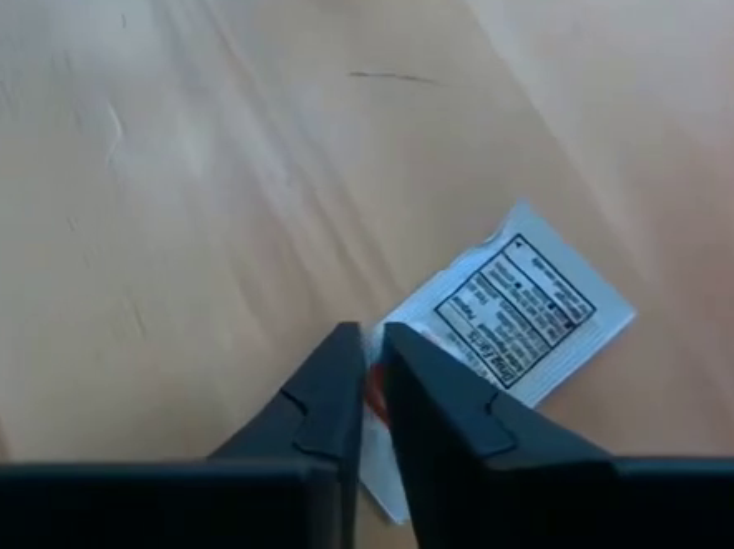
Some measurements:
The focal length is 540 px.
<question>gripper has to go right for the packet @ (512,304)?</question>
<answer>Yes.</answer>
